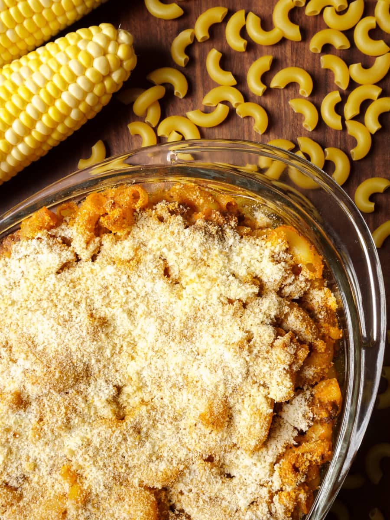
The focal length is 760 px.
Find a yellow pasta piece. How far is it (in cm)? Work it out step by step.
Pixel: (178, 127)
Opposite edges: (159, 124), (198, 130)
Apparent span = √((198 − 159)² + (130 − 124)²) = 39 px
Physical span ≈ 2.2 cm
Depth = focal length × physical span ÷ apparent span = 760 × 2.2 ÷ 39 = 42.9 cm
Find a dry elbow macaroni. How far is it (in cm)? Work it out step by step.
Pixel: (235, 31)
Opposite edges: (235, 50), (237, 11)
Apparent span = √((237 − 235)² + (50 − 11)²) = 39 px
Physical span ≈ 2.2 cm
Depth = focal length × physical span ÷ apparent span = 760 × 2.2 ÷ 39 = 42.9 cm
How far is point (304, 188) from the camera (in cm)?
37.6
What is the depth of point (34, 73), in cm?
40.4
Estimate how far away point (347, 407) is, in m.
0.37
